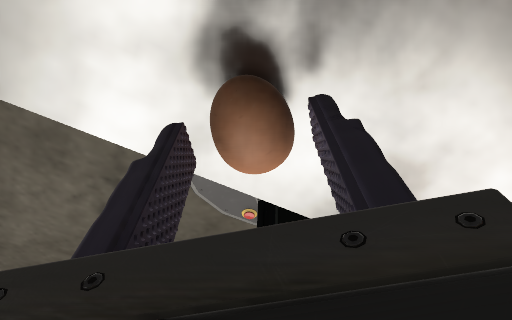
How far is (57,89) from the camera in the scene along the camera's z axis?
207mm

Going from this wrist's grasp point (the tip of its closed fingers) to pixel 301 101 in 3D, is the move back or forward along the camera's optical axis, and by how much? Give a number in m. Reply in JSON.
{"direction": "forward", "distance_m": 0.021}

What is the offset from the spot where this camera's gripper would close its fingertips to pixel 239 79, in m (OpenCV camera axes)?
(-0.005, -0.023, -0.013)

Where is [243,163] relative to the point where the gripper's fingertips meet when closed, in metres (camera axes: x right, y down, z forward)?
(-0.003, 0.016, -0.001)

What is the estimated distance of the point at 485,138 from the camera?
218 mm

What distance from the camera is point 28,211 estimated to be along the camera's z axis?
159.2 cm

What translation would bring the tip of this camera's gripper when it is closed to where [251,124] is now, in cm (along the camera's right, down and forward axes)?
(0.1, -0.2, -1.6)

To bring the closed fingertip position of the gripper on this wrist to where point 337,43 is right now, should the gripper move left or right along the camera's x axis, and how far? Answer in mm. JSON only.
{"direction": "right", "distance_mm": 43}

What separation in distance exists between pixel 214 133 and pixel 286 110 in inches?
1.45

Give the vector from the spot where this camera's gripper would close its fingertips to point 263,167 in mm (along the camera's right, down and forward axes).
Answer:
(7, 18, 2)

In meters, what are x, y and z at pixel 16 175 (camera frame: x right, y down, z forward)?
(-0.926, 0.060, 1.440)

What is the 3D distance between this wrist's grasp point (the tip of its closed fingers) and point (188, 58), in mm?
50

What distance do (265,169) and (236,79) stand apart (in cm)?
4.7

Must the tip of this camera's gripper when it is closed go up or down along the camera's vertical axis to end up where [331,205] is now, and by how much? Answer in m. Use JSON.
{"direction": "down", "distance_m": 0.046}

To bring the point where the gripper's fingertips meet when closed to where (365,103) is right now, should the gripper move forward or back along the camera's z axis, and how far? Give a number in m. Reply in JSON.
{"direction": "forward", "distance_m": 0.020}

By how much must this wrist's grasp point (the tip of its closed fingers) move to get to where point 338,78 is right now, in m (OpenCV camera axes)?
(0.046, -0.029, 0.010)

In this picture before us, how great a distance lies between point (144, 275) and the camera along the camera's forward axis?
2.79 inches

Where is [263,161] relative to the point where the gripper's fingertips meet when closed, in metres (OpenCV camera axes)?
(0.007, 0.015, -0.002)

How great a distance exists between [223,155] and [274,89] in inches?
1.64

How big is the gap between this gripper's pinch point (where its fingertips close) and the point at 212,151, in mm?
55
